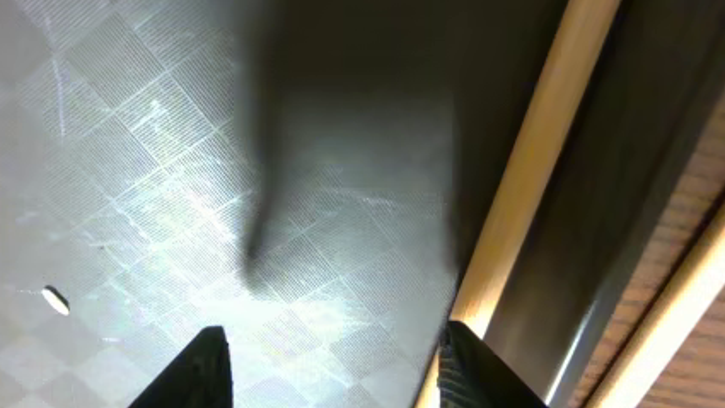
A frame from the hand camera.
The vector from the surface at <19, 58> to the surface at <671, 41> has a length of 4 in.
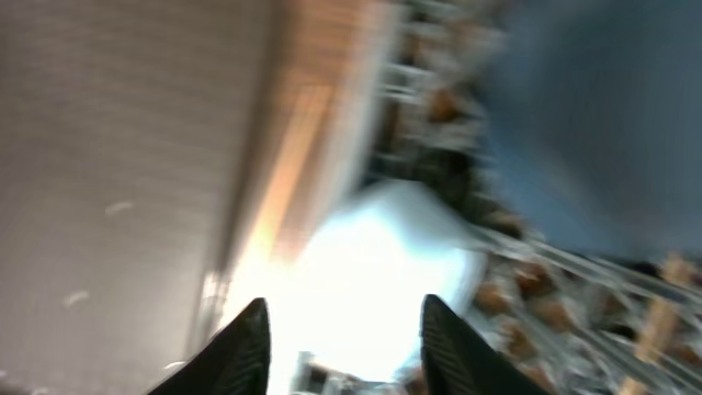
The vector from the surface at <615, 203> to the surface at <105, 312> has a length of 15 in.
